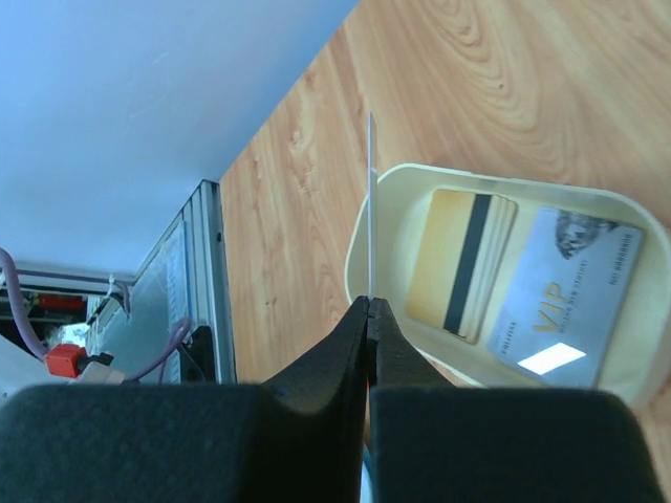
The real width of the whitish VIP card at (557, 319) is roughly 56 millimeters.
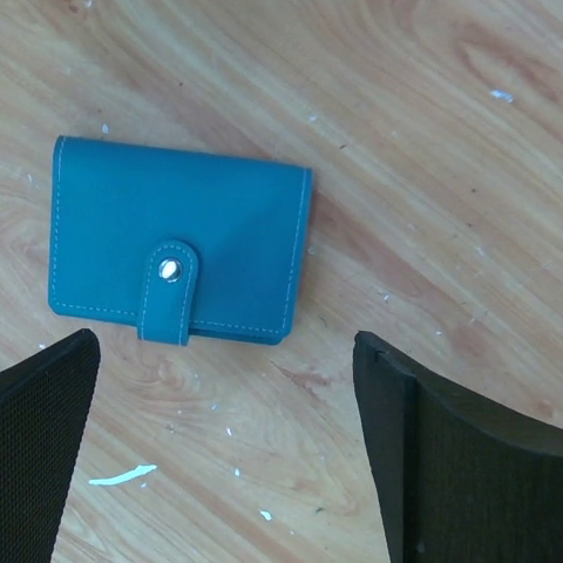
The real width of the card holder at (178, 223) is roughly 104 millimeters.
